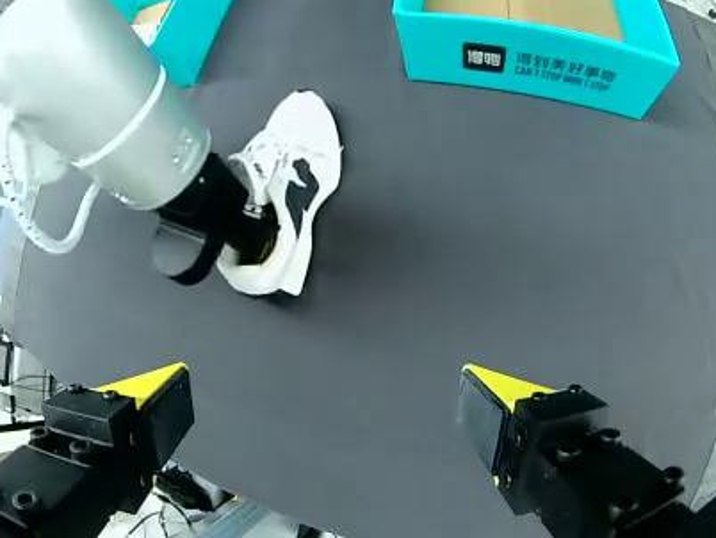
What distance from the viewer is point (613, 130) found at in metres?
0.416

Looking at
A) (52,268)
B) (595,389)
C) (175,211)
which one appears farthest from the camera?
(52,268)

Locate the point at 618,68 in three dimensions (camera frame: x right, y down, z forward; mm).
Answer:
(330, -233, 329)

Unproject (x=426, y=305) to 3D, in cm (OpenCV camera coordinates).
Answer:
(8.4, 4.5, 45.2)

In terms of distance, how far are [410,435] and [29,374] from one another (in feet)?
6.722

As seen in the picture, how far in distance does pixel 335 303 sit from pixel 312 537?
0.859 m

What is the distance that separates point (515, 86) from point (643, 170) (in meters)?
0.223

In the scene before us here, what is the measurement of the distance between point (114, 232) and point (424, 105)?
1.916ft

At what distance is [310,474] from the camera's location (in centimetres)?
45.5

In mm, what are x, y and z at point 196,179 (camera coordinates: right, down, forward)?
(-134, -74, 286)

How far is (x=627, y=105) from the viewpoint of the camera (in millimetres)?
388

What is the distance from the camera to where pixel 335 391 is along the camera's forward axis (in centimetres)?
46.4

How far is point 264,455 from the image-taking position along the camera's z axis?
1.551 ft

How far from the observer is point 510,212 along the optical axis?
0.442 meters

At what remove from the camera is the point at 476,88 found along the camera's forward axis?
470 mm

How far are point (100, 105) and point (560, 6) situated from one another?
0.664 metres

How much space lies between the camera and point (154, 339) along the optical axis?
0.539 metres

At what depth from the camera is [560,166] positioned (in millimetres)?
432

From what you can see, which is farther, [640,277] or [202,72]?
[202,72]

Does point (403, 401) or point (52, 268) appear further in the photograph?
point (52, 268)

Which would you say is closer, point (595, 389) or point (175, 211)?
point (175, 211)

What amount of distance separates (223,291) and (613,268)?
0.537 m

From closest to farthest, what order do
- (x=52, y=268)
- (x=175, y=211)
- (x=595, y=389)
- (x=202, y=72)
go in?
(x=175, y=211) → (x=595, y=389) → (x=202, y=72) → (x=52, y=268)
